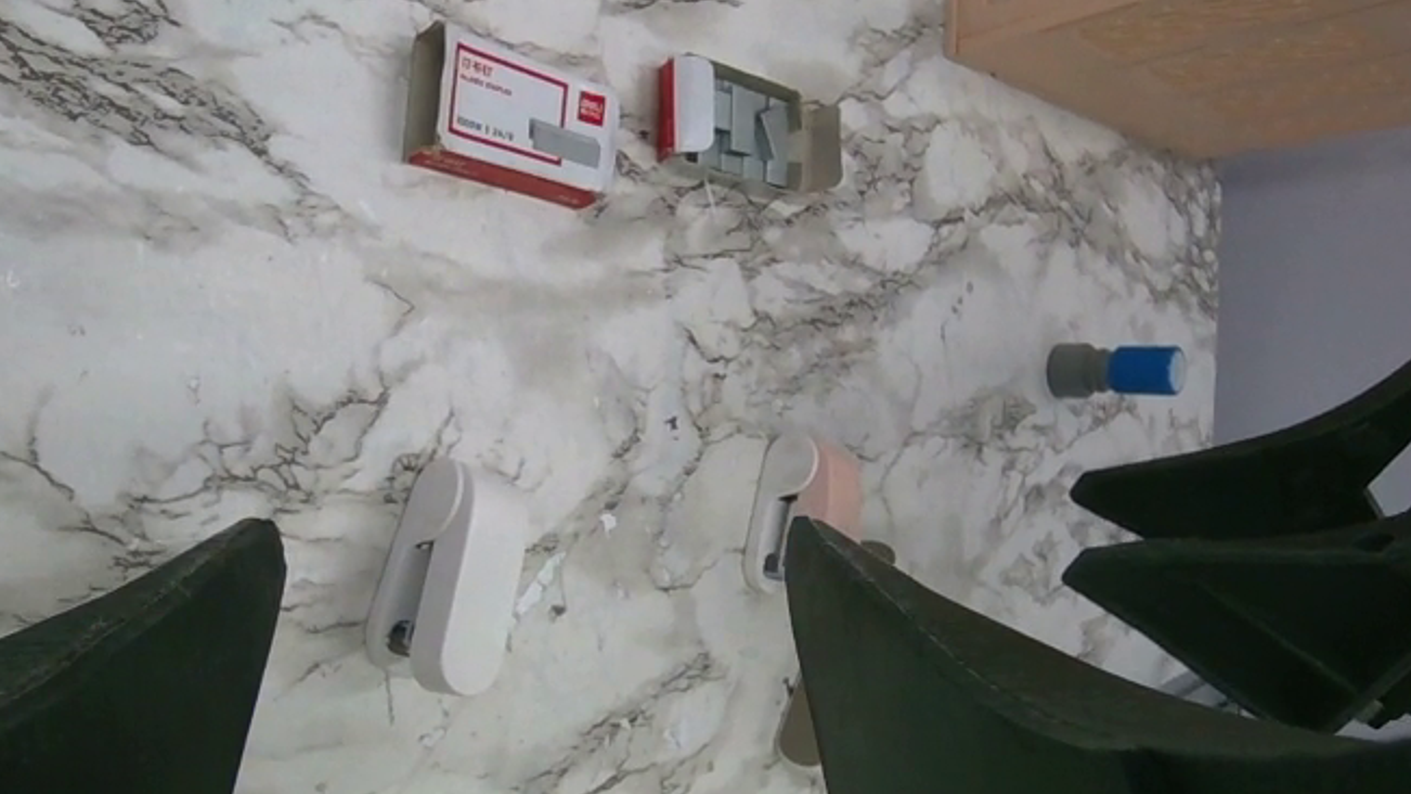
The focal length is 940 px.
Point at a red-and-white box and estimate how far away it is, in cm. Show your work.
Location: (512, 124)
Edges: (492, 185), (526, 60)
Size in pixels = √((526 − 492)² + (185 − 60)²) = 130 px
True size ≈ 4.0 cm
Distance from the camera = focal length × true size ÷ size in pixels = 940 × 4.0 ÷ 130 = 28.9 cm
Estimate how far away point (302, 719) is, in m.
0.269
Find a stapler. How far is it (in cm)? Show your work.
Location: (436, 630)
Edges: (420, 682), (487, 476)
Size in pixels = √((487 − 420)² + (682 − 476)²) = 217 px
True size ≈ 6.0 cm
Distance from the camera = focal length × true size ÷ size in pixels = 940 × 6.0 ÷ 217 = 26.0 cm
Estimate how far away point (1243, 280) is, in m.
0.729
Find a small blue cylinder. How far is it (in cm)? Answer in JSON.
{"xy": [1145, 369], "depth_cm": 50.8}
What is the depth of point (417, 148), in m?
0.275
